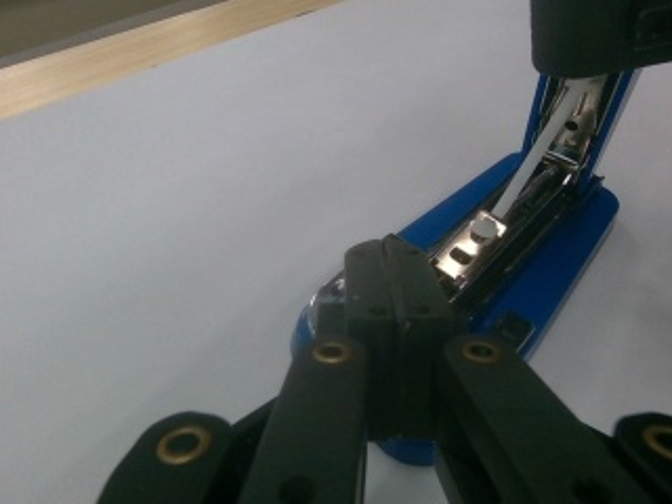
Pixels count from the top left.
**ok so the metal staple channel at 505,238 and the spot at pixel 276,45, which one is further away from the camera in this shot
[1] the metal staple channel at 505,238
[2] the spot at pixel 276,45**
2

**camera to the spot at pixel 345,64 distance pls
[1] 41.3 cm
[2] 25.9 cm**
2

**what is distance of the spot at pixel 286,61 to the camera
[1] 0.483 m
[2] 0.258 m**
2

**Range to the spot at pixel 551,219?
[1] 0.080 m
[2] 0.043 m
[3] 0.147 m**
3

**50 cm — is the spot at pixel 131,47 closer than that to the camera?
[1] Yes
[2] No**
1

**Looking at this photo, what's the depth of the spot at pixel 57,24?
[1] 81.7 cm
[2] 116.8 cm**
2

